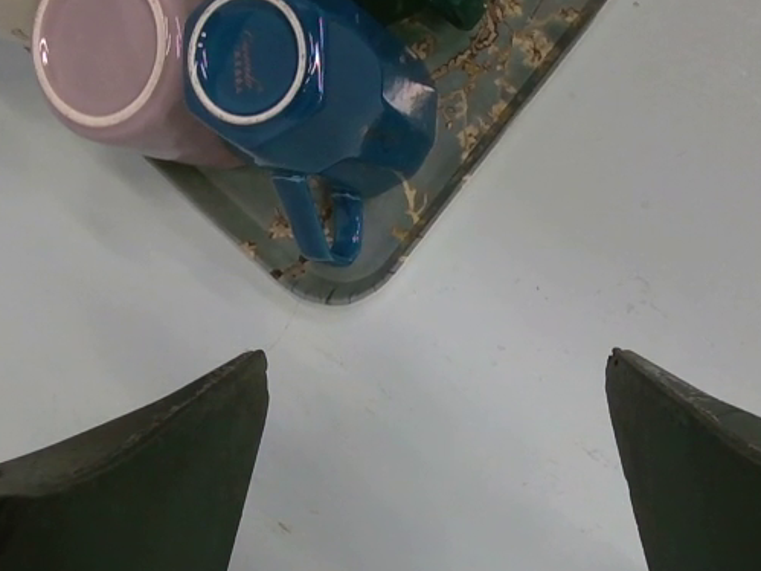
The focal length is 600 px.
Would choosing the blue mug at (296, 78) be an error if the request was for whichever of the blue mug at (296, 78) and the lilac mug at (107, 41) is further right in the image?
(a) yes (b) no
(b)
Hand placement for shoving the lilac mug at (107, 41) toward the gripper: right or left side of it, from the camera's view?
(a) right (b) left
(b)
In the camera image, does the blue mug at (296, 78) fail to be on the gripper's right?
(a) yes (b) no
(a)
